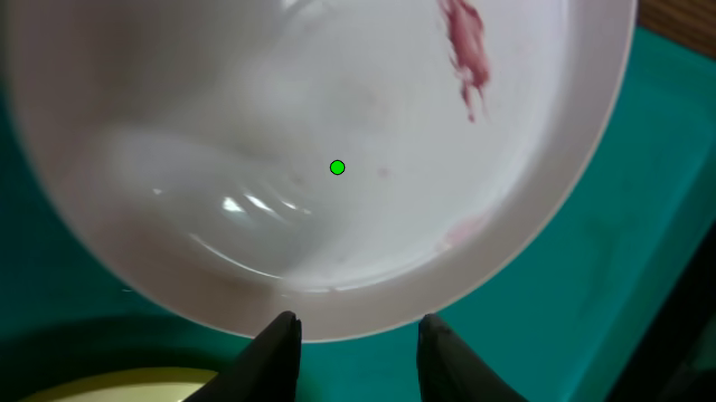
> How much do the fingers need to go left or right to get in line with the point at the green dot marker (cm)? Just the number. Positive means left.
0.8
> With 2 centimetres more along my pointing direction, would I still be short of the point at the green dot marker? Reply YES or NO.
YES
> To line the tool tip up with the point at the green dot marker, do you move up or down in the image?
up
